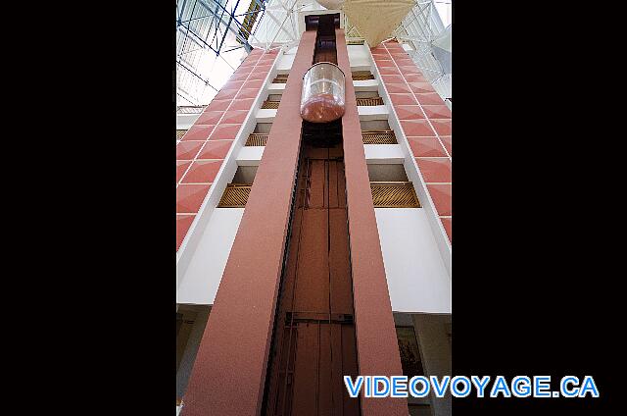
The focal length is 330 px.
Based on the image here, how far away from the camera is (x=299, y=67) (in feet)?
37.0

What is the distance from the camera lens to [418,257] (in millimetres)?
5496

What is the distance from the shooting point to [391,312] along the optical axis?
3.93m

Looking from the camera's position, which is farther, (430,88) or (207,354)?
(430,88)

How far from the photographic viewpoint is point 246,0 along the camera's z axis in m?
19.6

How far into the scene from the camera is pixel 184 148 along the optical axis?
26.7 feet

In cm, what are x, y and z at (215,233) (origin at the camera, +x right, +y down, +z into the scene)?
(-184, 47, 611)

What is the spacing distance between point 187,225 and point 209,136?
138 inches

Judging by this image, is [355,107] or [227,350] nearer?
[227,350]

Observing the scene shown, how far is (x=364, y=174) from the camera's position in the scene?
20.4ft

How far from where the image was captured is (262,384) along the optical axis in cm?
331

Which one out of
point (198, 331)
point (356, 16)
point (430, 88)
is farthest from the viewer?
point (356, 16)

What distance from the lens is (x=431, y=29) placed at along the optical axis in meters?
18.2

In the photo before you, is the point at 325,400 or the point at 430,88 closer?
the point at 325,400

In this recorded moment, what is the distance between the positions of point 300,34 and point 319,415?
16857mm

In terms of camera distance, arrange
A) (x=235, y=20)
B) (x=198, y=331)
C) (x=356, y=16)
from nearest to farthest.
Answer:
(x=198, y=331)
(x=356, y=16)
(x=235, y=20)

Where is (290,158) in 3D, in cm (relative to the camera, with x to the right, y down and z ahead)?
(-47, -100, 662)

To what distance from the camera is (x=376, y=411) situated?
3055mm

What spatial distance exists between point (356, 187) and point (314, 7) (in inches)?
588

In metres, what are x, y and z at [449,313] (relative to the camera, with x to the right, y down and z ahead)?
(1.95, 1.51, 4.71)

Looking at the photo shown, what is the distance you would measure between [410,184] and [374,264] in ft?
11.2

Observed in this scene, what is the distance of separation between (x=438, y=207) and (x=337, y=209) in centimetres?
185

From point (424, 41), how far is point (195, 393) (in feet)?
59.2
